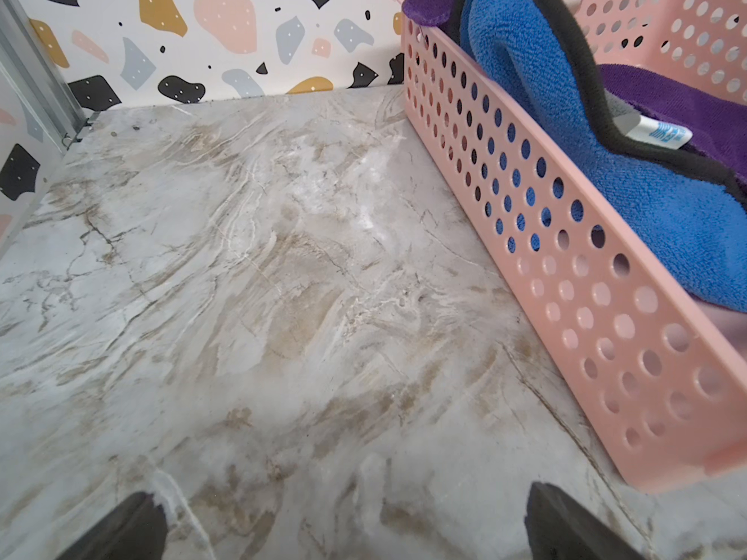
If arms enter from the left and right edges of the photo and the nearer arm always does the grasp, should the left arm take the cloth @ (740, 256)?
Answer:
No.
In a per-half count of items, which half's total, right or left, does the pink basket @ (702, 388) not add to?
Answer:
Left.
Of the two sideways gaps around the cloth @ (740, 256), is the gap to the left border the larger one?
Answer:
Yes.
